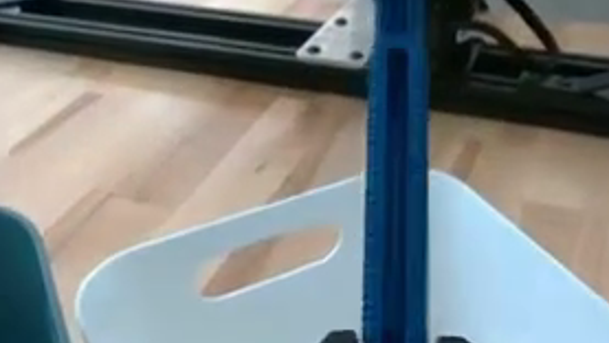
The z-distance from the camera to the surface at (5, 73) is 533 mm.
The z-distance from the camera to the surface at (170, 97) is 492 mm.
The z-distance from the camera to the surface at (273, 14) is 599 mm.
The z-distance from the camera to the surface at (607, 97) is 420 mm.
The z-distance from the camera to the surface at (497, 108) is 446 mm.
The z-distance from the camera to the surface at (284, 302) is 259 mm.
